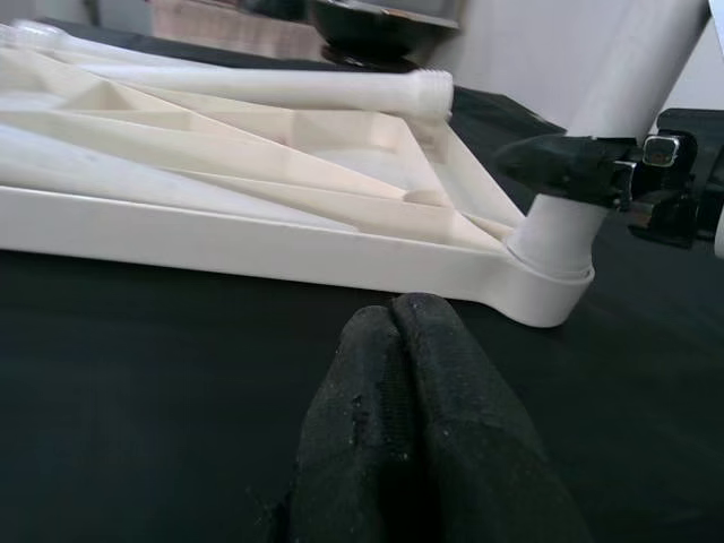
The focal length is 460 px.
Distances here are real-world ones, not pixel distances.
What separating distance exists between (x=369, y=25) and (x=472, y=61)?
237mm

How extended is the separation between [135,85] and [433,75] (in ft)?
0.84

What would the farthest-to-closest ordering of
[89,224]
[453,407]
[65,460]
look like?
[89,224] → [65,460] → [453,407]

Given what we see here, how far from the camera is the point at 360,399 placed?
2.55 inches

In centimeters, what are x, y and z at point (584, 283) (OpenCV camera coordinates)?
(11.8, 0.6, 25.0)

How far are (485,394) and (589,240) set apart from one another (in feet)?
0.67

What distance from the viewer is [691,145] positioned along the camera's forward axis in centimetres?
19.3

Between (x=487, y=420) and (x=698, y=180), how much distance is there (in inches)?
7.46

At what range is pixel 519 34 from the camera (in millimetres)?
854

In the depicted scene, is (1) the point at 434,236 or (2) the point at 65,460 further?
(1) the point at 434,236

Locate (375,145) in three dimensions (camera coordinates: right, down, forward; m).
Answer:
(0.005, -0.120, 0.427)

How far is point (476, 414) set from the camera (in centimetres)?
6.1

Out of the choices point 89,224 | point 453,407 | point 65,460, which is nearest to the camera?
point 453,407

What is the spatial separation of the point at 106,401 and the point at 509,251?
0.20 meters

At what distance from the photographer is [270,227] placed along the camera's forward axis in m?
0.22

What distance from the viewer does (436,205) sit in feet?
0.91

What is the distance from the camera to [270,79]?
38.5 cm

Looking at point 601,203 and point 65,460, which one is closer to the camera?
point 65,460

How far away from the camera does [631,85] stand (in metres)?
0.20

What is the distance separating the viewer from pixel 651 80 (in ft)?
0.65

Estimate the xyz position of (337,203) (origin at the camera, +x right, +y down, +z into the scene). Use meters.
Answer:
(-0.018, -0.039, 0.255)

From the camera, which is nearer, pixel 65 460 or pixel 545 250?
pixel 65 460
